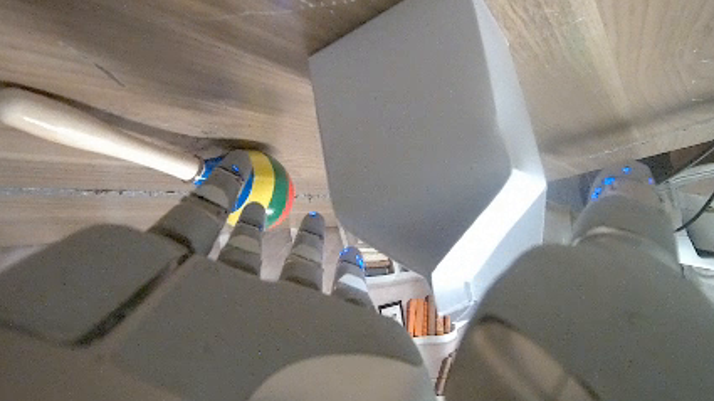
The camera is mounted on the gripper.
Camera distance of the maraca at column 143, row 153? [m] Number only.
0.203

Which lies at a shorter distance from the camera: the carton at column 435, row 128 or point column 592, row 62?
carton at column 435, row 128

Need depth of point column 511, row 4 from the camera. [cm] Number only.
16.9

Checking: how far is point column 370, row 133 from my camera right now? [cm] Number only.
14.9

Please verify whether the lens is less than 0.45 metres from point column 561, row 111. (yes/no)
Yes.

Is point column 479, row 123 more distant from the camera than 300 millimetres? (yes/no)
No.

